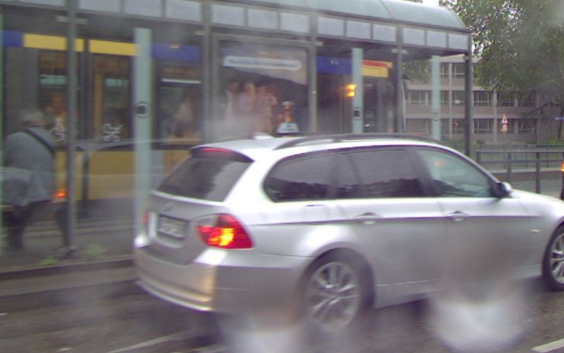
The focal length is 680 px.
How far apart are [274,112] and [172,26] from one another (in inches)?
80.6

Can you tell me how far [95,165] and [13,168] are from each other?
317cm

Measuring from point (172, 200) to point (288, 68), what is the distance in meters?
3.39

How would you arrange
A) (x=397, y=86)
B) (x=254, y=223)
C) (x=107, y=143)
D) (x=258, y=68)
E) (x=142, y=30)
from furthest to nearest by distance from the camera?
(x=107, y=143)
(x=397, y=86)
(x=258, y=68)
(x=142, y=30)
(x=254, y=223)

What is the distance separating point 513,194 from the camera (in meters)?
6.11

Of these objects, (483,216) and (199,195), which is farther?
(483,216)

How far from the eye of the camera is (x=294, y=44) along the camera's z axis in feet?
26.3

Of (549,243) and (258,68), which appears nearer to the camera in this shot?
(549,243)

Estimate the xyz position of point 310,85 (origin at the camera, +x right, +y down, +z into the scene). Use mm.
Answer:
(337, -1048, 8133)

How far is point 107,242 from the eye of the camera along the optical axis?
748cm

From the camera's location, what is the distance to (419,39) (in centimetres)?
900

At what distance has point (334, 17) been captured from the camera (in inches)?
325

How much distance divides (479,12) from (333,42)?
43181mm

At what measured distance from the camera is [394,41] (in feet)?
28.8

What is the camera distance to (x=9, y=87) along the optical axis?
916 centimetres

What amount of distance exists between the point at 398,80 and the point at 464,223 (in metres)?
3.79

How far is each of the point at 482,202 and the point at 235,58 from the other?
10.7 feet

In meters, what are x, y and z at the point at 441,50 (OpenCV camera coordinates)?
(2.40, -1.83, 10.04)

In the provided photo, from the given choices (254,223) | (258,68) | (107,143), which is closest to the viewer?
(254,223)

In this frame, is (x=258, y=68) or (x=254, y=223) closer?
(x=254, y=223)

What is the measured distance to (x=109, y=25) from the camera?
8.52 metres

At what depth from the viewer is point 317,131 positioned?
7981 millimetres

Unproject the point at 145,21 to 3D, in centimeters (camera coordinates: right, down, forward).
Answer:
(-170, -187, 873)
